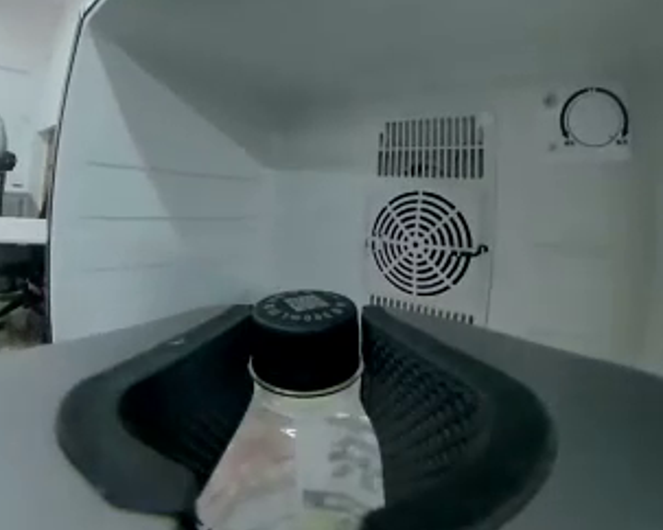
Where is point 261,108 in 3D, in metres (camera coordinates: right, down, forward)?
(-0.072, -0.156, 0.304)

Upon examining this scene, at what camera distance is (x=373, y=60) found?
19.7 centimetres

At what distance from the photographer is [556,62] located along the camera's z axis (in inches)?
6.31

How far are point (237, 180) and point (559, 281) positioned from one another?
0.288m

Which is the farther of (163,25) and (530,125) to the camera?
(530,125)

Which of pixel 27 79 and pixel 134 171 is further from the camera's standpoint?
pixel 27 79

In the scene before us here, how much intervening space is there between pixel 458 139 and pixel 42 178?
15.638 ft

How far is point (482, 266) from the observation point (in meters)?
0.246

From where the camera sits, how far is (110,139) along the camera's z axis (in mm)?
209

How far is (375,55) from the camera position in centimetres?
19.1

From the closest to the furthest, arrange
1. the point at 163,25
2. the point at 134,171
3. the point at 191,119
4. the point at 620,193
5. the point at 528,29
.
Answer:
the point at 528,29 → the point at 163,25 → the point at 620,193 → the point at 134,171 → the point at 191,119

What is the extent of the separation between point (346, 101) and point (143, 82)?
0.600 feet

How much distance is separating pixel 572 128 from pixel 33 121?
16.184 ft

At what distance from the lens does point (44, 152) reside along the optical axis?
122.71 inches

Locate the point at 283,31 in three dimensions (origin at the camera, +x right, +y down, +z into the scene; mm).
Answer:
(-30, -143, 169)

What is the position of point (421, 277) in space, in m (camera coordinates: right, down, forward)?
(0.072, 0.012, 0.273)

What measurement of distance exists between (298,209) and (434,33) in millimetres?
218

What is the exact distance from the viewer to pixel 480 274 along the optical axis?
0.814ft

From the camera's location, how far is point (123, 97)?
204 millimetres

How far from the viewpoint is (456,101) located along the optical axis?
22.9 centimetres

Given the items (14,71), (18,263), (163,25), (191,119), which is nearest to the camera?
(163,25)

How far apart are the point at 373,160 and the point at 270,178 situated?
12.0 cm

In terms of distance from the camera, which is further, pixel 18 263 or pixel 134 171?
pixel 18 263
